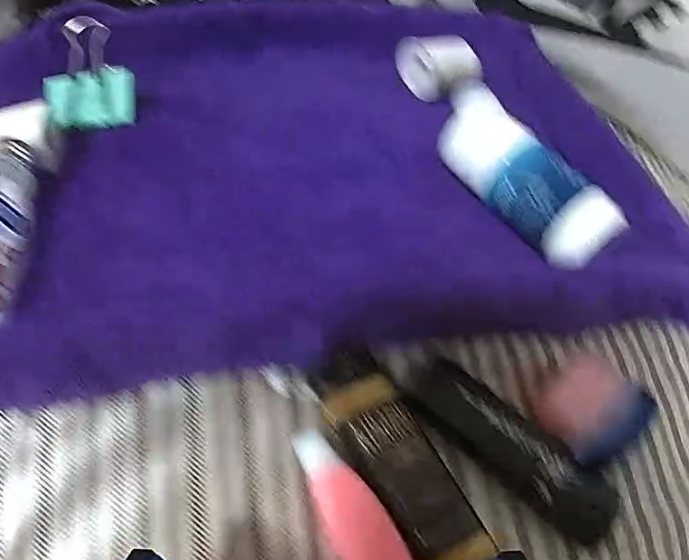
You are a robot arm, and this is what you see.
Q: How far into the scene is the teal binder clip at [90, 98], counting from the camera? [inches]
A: 9.3 in
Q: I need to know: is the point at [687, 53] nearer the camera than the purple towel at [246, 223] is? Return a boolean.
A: false
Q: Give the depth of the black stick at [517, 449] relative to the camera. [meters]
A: 0.155 m
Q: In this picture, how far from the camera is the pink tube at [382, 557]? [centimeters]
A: 13.0 cm
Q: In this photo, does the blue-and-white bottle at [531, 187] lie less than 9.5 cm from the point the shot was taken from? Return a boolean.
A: false
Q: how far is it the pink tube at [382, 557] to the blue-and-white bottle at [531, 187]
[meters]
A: 0.145 m
